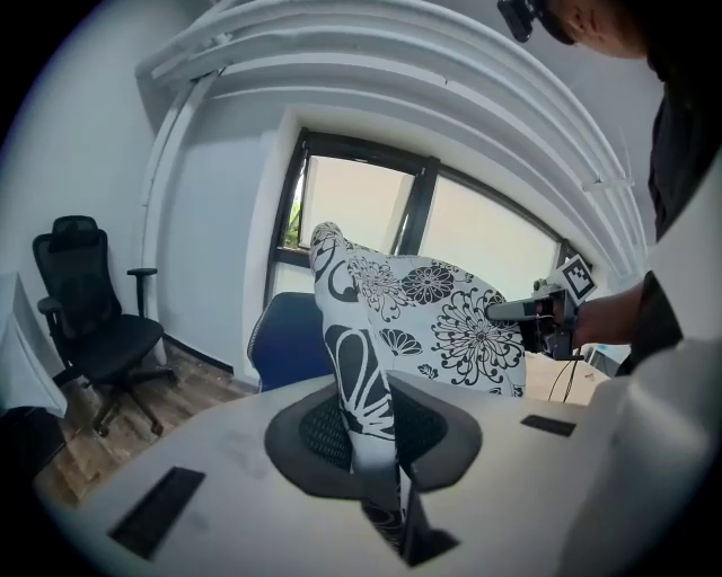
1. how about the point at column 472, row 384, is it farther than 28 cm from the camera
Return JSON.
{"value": false}
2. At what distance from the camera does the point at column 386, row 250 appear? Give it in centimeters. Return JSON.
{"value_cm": 105.5}
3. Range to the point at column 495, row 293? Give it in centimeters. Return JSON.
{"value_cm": 23.4}
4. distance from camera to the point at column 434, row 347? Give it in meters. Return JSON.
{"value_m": 0.210}
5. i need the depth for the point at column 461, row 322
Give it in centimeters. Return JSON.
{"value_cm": 22.5}
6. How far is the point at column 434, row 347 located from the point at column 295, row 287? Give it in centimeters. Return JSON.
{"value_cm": 105.2}
